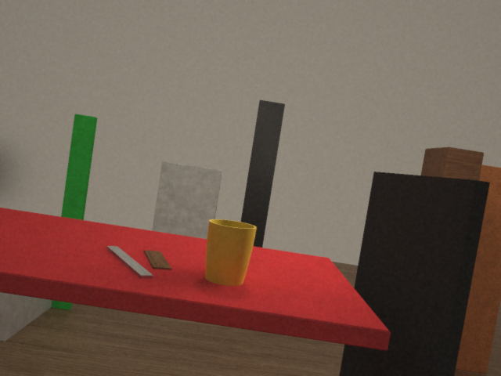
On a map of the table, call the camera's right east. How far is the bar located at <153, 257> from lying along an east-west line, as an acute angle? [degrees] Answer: 70
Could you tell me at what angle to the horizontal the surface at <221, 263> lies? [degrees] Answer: 84
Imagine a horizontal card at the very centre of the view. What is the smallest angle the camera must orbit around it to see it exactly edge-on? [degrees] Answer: 3
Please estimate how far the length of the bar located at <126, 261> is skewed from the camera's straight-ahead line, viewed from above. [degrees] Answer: 33
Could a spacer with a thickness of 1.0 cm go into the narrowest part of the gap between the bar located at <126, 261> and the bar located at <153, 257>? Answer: yes
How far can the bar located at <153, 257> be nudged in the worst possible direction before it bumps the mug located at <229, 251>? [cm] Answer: 6.2
